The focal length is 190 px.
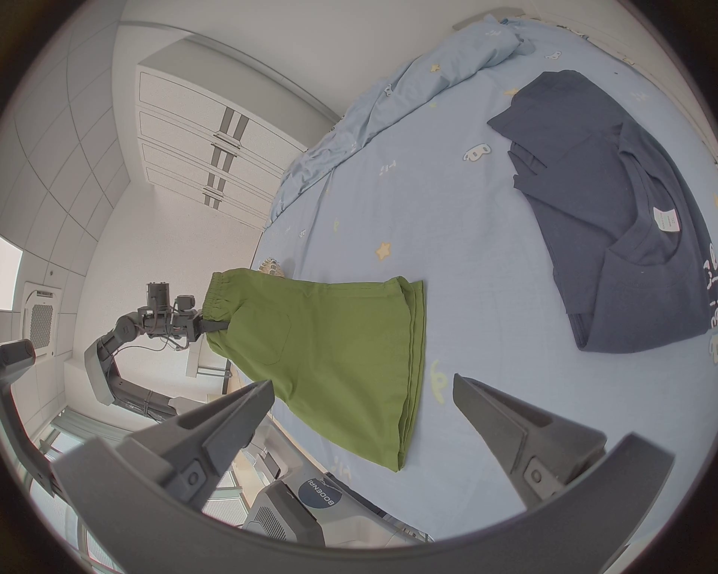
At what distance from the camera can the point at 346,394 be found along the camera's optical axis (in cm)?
28.5

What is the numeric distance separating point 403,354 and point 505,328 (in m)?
0.13

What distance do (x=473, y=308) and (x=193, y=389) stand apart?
4275 mm

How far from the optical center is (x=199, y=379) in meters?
2.66

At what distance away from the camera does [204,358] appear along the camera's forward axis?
282.1 centimetres

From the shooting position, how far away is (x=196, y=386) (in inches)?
102.94

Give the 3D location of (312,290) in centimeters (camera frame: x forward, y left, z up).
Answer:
(43.2, 10.2, -0.7)

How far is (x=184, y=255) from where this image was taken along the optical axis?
224.9cm

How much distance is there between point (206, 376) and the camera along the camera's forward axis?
2754 mm

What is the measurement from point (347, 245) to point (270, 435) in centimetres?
55.4

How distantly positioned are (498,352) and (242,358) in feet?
1.47

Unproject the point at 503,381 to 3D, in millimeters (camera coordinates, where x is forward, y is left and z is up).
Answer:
(159, -151, -98)

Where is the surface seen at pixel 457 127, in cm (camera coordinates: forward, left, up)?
(29.9, -20.6, 33.0)

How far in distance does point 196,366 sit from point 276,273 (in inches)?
142.70

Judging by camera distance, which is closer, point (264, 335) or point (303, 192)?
point (264, 335)

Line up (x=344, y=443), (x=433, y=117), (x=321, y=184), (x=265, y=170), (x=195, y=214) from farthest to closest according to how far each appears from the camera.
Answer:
1. (x=195, y=214)
2. (x=265, y=170)
3. (x=321, y=184)
4. (x=433, y=117)
5. (x=344, y=443)

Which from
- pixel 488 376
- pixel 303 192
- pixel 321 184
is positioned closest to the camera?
pixel 488 376

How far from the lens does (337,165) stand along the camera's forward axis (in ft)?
2.24

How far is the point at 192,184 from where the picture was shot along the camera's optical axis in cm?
153.7

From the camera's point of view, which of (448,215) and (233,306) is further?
(233,306)

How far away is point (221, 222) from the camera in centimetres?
231.7

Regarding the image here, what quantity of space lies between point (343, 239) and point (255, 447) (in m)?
0.62

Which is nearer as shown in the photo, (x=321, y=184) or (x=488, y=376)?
(x=488, y=376)
